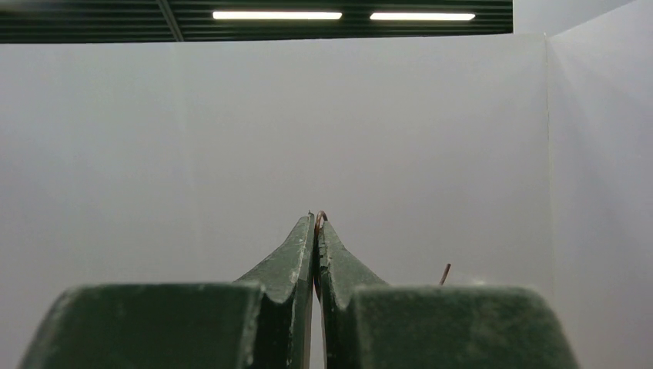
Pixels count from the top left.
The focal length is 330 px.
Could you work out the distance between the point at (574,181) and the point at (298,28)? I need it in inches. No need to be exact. About 96 inches
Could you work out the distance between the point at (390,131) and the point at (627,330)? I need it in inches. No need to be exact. About 25 inches
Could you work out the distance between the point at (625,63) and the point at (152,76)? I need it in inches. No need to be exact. About 34 inches
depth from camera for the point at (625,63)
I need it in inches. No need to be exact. About 24 inches
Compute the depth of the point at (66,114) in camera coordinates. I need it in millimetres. About 567 millimetres
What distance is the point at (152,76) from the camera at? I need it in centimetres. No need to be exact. About 59 centimetres
